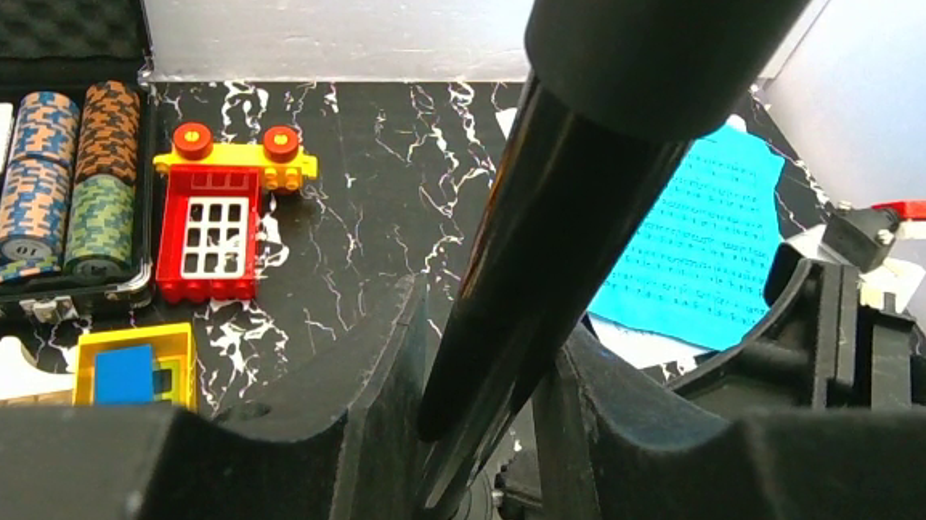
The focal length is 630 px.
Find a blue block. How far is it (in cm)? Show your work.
Position in the image: (122, 369)
Edge pixels: (95, 374), (151, 374)
Size in pixels = 151 − 95 = 56 px
Actual size ≈ 3.2 cm
Depth = focal length × actual size ÷ size in pixels = 630 × 3.2 ÷ 56 = 36.0 cm
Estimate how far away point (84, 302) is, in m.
0.41
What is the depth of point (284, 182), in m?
0.51
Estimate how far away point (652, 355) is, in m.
0.51
